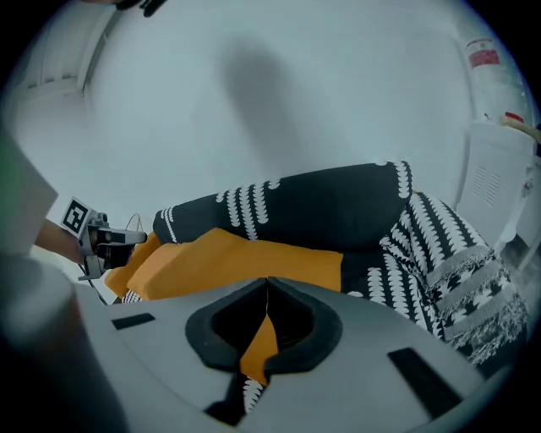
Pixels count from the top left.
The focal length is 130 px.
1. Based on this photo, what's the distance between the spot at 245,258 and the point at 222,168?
404 millimetres
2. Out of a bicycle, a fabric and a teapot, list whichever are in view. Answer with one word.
Fabric
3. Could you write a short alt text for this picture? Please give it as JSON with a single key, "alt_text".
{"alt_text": "Fisheye view over a gripper of mustard and black-and-white patterned fabrics against a pale wall, with another device bearing a square marker at the left."}
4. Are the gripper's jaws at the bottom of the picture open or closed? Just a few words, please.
Closed, tips together
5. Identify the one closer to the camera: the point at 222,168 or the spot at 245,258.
The spot at 245,258
